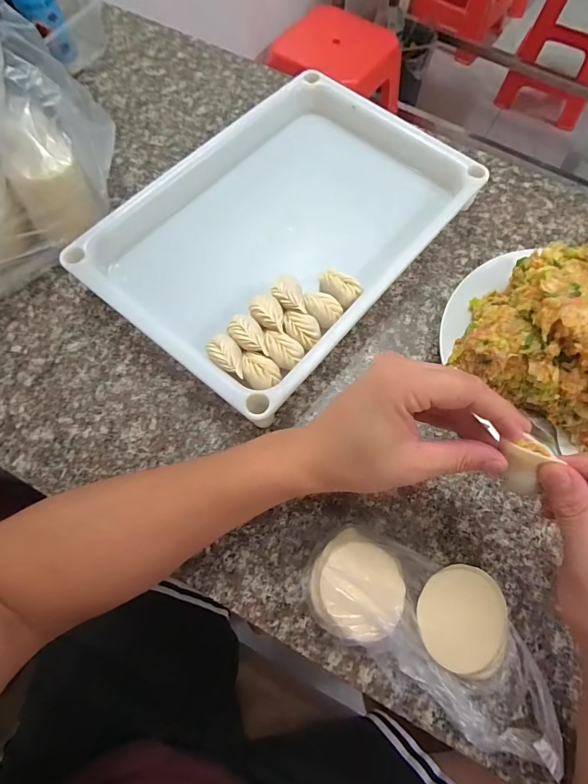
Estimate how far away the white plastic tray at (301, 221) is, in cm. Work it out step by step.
Edges: (384, 109), (164, 352)
Actual span ≈ 35.1 cm
Apparent span = √((384 − 164)² + (352 − 109)²) = 328 px
Focal length ≈ 380 px
Depth = focal length × actual span / apparent span = 380 × 35.1 / 328 = 40.7 cm
